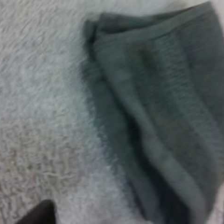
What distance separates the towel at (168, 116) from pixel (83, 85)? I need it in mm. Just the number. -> 45
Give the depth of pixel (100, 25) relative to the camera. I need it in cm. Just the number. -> 15
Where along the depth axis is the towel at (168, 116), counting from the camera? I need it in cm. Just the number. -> 14
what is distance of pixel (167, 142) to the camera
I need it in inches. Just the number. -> 5
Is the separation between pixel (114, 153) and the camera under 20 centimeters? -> yes
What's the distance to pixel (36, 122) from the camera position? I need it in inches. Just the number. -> 5
